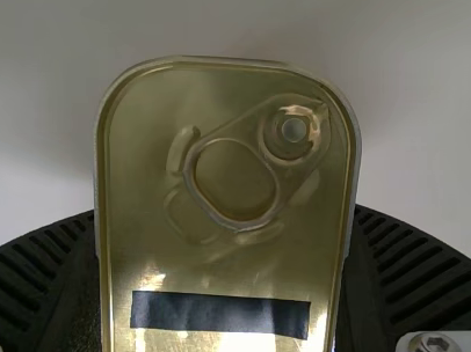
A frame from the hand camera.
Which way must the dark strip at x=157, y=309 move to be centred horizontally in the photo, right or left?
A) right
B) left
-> A
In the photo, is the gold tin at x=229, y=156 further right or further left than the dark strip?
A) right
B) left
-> A
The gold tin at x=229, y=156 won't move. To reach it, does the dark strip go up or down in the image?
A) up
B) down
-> A
